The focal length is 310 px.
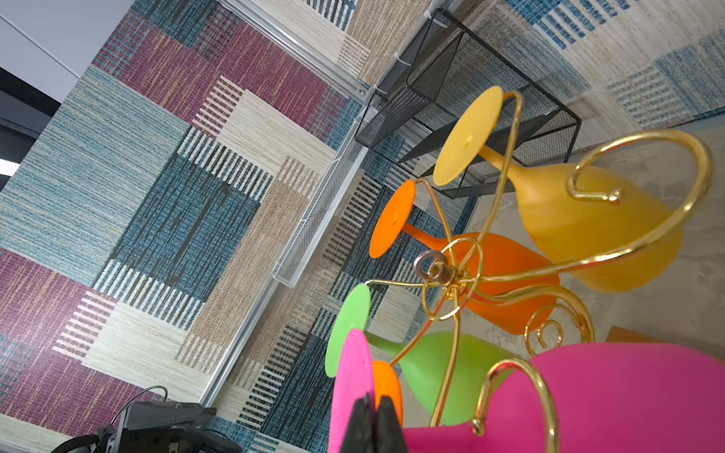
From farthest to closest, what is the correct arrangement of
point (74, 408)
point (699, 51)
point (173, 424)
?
point (74, 408) → point (699, 51) → point (173, 424)

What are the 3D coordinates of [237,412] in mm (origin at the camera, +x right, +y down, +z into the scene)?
(-303, 424, 765)

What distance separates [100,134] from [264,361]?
1.971 ft

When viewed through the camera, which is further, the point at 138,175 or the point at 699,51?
the point at 138,175

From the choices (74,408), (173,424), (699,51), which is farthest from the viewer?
(74,408)

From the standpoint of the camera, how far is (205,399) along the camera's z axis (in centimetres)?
72.6

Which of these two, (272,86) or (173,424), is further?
(272,86)

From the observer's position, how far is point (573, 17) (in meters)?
0.436

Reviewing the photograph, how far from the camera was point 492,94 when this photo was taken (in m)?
0.222

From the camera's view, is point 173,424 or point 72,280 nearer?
point 173,424

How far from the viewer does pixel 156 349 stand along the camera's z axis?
2.361 feet

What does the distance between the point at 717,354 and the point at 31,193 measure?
1112mm

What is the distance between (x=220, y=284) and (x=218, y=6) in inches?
24.44

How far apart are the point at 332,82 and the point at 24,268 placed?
0.770 meters

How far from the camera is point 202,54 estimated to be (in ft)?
2.504

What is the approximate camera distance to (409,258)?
89.3cm

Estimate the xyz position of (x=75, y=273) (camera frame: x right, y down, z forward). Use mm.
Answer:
(-606, 95, 682)

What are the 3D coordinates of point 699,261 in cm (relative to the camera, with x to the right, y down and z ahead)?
(39.4, 3.8, 35.5)

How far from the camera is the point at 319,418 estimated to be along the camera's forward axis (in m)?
0.817

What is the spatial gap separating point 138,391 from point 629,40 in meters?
1.077

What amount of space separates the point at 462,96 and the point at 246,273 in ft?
2.063

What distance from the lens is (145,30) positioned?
73.3 centimetres

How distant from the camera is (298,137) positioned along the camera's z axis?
0.820 metres
